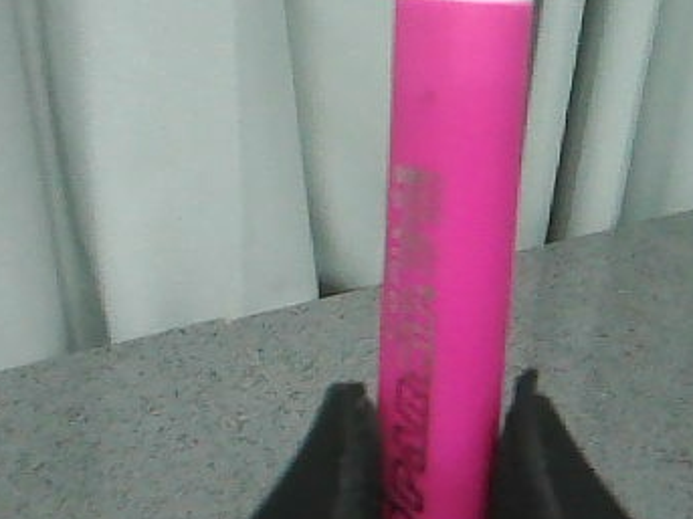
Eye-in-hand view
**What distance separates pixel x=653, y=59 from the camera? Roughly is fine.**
approximately 0.72 m

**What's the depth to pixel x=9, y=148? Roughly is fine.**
approximately 0.50 m

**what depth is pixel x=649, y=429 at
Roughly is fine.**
approximately 0.53 m

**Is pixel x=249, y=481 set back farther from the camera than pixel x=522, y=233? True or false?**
false

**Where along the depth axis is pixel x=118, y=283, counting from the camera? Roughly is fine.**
approximately 0.57 m

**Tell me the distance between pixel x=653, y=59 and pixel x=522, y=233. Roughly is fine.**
approximately 0.16 m

